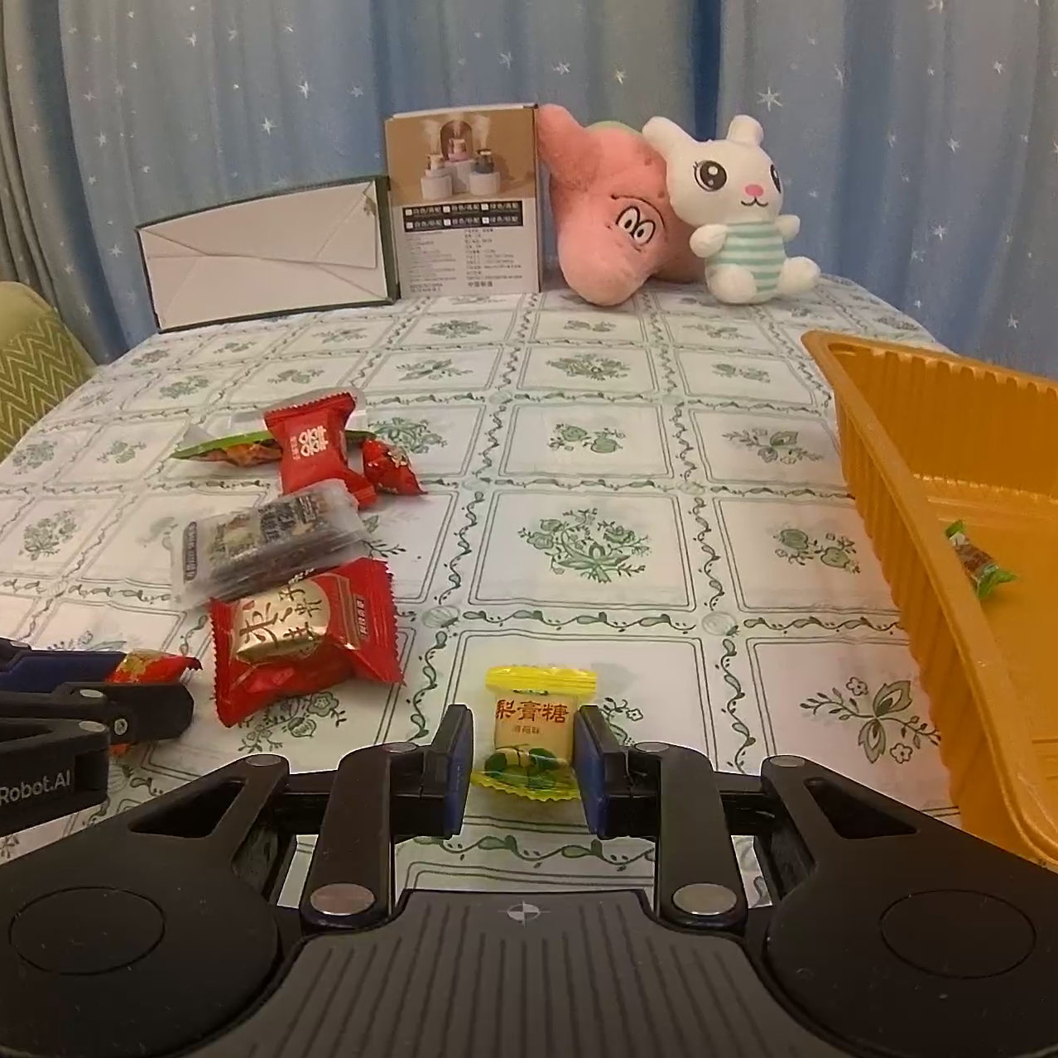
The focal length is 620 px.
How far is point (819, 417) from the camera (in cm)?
32.4
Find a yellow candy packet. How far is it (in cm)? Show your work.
Position in the image: (540, 700)
Opposite edges: (524, 796), (542, 667)
Apparent size = sqrt((542 - 524)**2 + (796 - 667)**2) = 130 px
Actual size ~ 3.2 cm
Distance from the camera = focal length * actual size / apparent size = 620 * 3.2 / 130 = 15.3 cm
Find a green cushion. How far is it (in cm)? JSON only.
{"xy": [38, 364], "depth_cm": 87.4}
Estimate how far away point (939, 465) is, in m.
0.273
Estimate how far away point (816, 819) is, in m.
0.069
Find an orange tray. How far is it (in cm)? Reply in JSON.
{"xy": [1050, 480], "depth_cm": 25.8}
